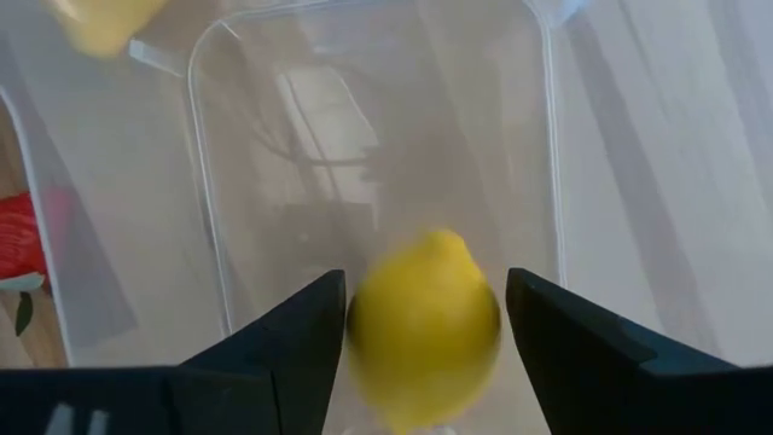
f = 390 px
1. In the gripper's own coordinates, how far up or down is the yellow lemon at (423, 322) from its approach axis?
Down: 0.4 centimetres
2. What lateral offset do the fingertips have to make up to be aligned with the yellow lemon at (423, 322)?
Left: 0.3 centimetres
